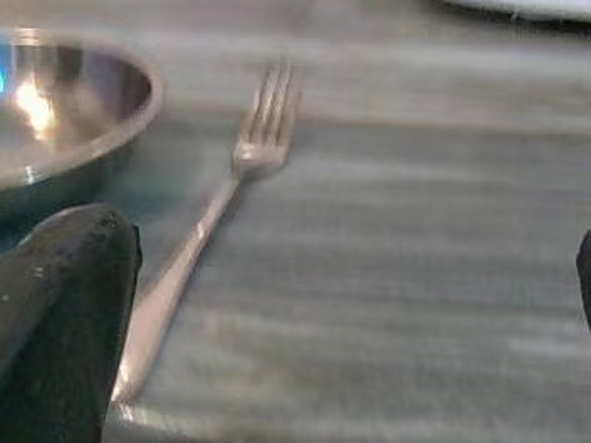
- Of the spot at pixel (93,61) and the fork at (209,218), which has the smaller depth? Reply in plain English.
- The fork at (209,218) is in front.
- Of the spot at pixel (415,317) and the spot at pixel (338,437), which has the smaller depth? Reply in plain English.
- The spot at pixel (338,437) is in front.
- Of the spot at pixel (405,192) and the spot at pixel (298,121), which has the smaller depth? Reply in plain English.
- The spot at pixel (405,192) is in front.
